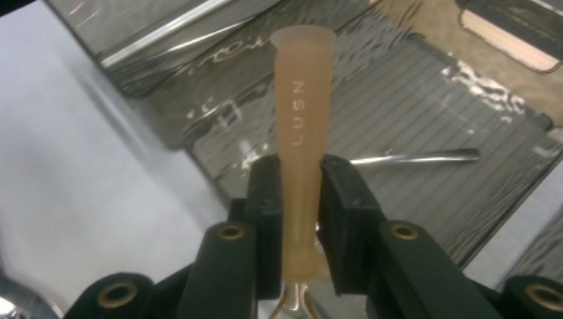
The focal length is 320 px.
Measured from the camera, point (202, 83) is 23.2 cm away.
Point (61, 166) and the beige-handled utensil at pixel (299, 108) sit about 26.4 cm from each other.
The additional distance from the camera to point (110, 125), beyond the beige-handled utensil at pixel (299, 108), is 20.0 cm.
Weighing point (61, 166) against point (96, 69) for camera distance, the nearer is point (61, 166).
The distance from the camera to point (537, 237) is 23.2 cm.
